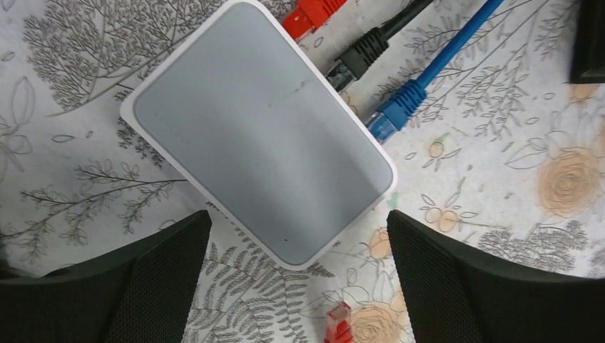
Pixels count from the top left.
Input: Determine the axial distance between the fingertips and the white switch. Measure in m.
Output: 0.012 metres.
Input: Horizontal alignment with the white switch requires moving which way, left or right?
Output: Left.
Input: Which way is the loose red plug, left or right of the gripper jaws?
Output: Right.
Input: depth from camera for the loose red plug
Measure in m.
Output: 0.150 metres.
